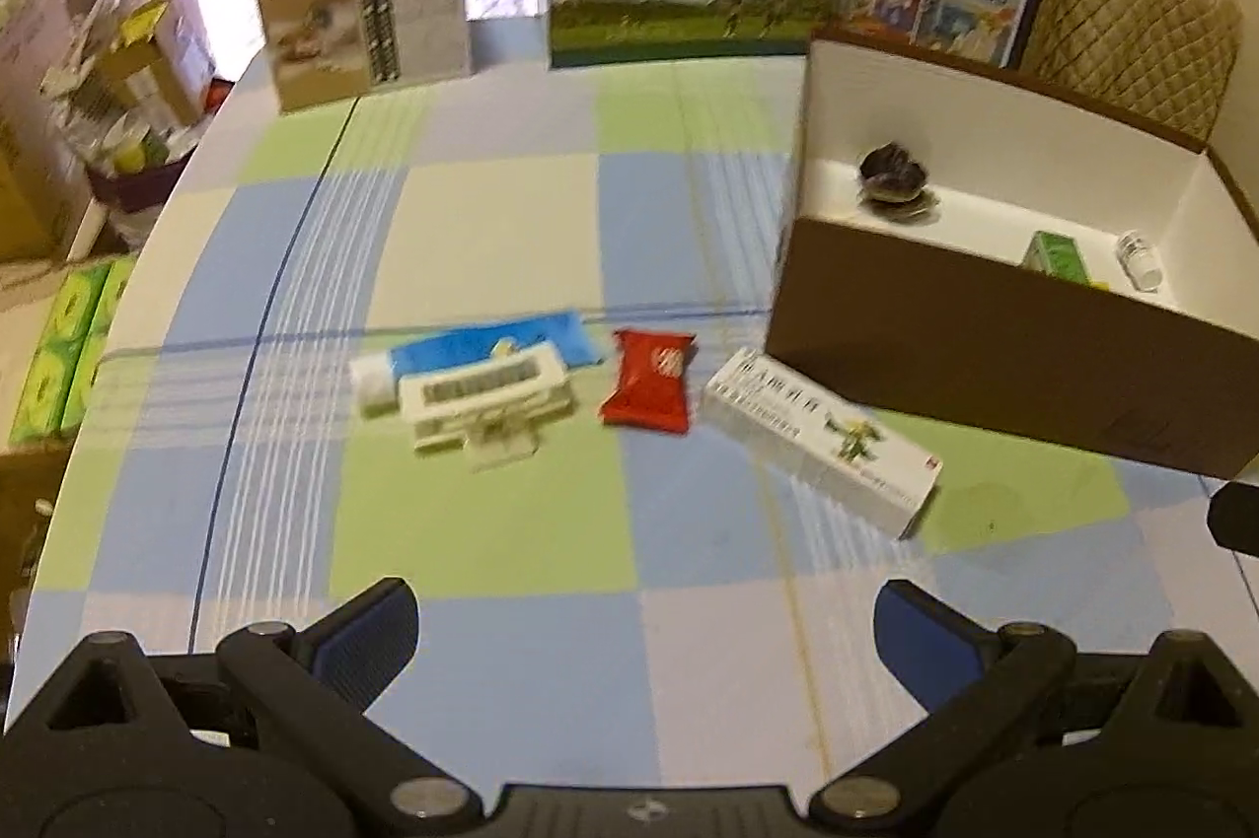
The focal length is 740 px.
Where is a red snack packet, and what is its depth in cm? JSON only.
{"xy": [647, 397], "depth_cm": 38.7}
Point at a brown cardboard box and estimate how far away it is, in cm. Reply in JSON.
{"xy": [922, 316], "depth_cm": 34.4}
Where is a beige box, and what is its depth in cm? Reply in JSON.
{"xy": [362, 10], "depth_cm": 52.0}
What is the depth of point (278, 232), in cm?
47.3
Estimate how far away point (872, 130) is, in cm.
51.7
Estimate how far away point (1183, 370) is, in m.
0.322
